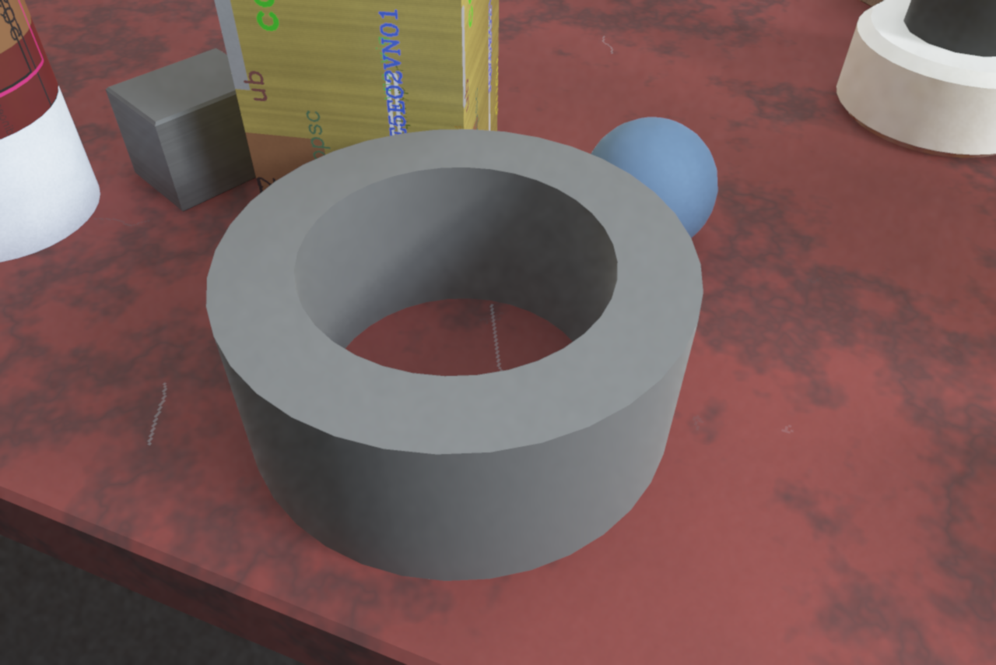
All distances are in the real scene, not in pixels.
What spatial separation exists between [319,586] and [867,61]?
278 millimetres

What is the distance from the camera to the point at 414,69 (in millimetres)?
226

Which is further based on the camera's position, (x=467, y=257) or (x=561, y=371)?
(x=467, y=257)

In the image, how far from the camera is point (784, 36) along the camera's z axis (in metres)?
0.386

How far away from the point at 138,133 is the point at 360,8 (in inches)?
4.07

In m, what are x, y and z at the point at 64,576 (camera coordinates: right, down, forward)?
(-0.506, 0.285, 0.942)

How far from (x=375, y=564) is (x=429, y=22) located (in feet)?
0.459

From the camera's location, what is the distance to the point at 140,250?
267mm

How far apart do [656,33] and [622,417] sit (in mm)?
282

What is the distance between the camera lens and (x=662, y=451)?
205 millimetres

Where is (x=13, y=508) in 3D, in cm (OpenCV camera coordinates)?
(-12.1, 4.4, 20.2)

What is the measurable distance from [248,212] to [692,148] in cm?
13.0

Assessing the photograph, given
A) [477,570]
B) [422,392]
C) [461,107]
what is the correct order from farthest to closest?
[461,107] → [477,570] → [422,392]

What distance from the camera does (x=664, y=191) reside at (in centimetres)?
23.8

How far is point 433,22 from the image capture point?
0.708 ft

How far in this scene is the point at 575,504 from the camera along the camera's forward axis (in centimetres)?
17.4

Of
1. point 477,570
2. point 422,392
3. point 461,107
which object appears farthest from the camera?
point 461,107

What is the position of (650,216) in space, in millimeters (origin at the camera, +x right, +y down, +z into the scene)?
(39, -29, 203)

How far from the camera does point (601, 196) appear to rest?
0.686 feet

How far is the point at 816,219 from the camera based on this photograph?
0.930ft

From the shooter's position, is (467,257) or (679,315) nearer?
(679,315)

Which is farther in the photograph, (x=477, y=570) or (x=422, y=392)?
(x=477, y=570)

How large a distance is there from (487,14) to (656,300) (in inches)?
4.94
